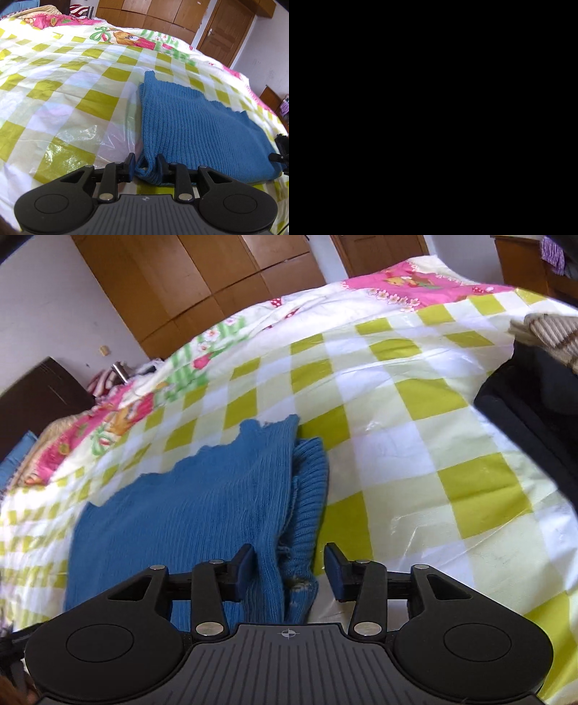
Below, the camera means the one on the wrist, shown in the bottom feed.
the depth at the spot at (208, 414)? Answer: 0.404 metres
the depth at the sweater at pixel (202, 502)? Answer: 0.214 metres
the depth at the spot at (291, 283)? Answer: 1.659 metres
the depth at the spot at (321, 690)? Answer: 0.040 metres
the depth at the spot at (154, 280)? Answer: 1.515 metres
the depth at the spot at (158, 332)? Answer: 1.886 metres
